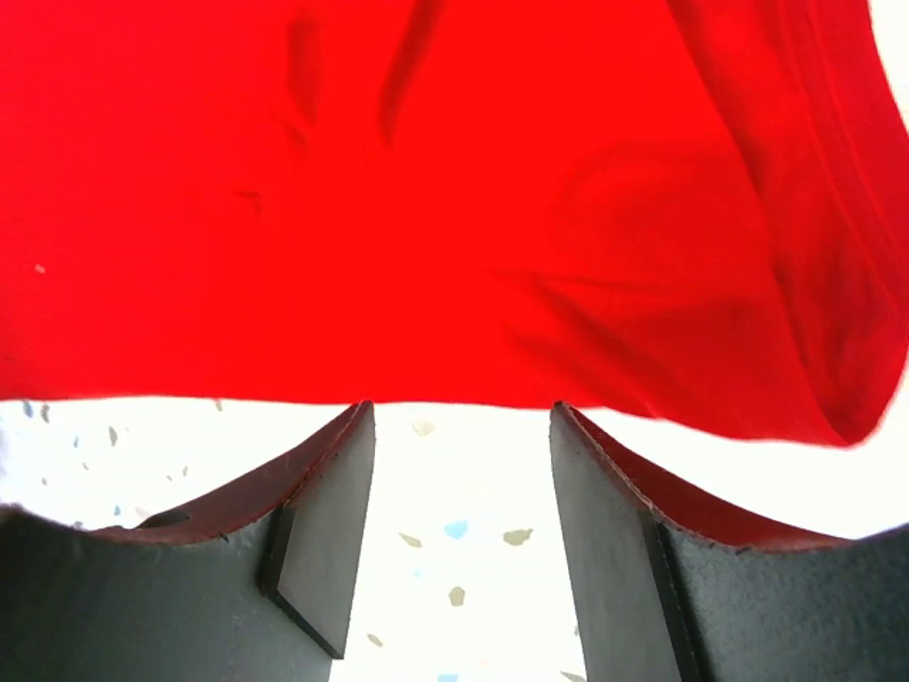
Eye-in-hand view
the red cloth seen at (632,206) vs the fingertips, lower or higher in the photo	higher
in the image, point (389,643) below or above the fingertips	below
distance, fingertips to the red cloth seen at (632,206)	3.8 inches
